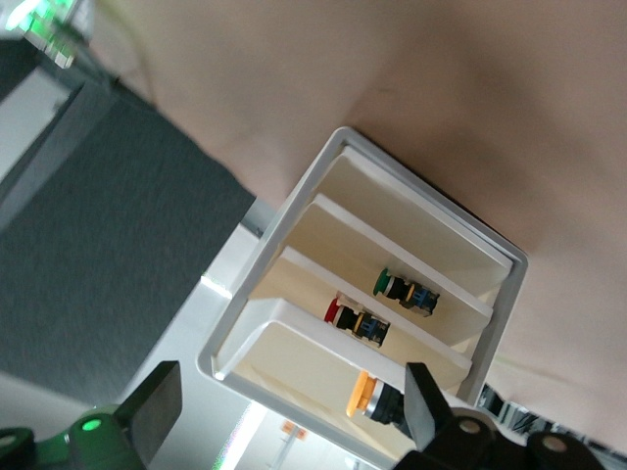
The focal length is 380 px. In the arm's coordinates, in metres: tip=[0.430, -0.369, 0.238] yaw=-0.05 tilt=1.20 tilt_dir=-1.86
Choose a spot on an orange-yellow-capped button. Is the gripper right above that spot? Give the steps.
Orange-yellow-capped button: pixel (377, 399)
Going straight down, the gripper lands at: (495, 17)
Gap right in the image ≈ 0.053 m (as if seen from straight overhead; perspective puts the point's pixel left of the landing spot)
Gap up in the image ≈ -0.126 m
Image right, in the arm's axes = (cos(yaw), sin(yaw)) = (cos(-0.05), sin(-0.05)) = (0.999, -0.050)
Image up, in the arm's axes = (-sin(yaw), cos(yaw)) = (0.050, 0.999)
Move = gap right × image right + gap up × image up = 0.053 × (0.999, -0.050) + (-0.126) × (0.050, 0.999) = (0.047, -0.129) m
New position = tip + move = (0.430, -0.369) + (0.047, -0.129) = (0.477, -0.498) m
Length of the move = √(0.047² + (-0.129)²) = 0.137 m
Lined up (within 0.02 m)? 0.137 ≥ 0.02, so no
